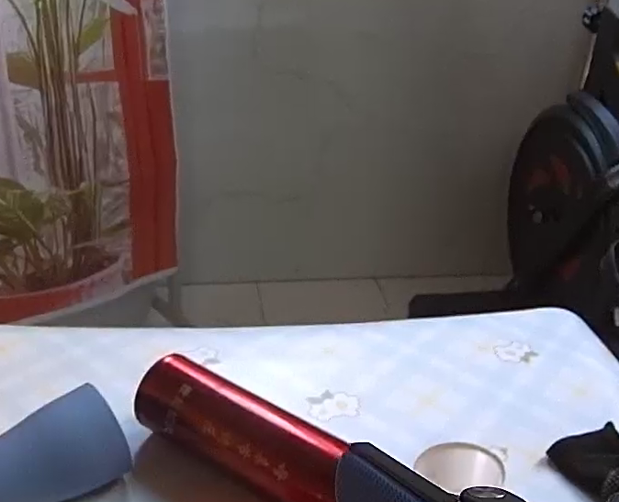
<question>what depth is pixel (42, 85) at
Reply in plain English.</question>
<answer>Seen from the camera, pixel (42, 85) lies at a depth of 102 centimeters.</answer>
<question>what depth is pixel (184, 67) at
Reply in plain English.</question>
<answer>Seen from the camera, pixel (184, 67) lies at a depth of 143 centimeters.</answer>
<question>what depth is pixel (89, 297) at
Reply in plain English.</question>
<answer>Seen from the camera, pixel (89, 297) lies at a depth of 123 centimeters.</answer>
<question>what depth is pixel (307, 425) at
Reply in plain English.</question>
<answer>Seen from the camera, pixel (307, 425) lies at a depth of 45 centimeters.</answer>
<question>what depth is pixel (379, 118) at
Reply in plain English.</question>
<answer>Seen from the camera, pixel (379, 118) lies at a depth of 157 centimeters.</answer>
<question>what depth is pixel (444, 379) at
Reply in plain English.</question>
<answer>Seen from the camera, pixel (444, 379) lies at a depth of 61 centimeters.</answer>
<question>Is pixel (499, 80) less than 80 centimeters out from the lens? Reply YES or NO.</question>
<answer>NO.</answer>
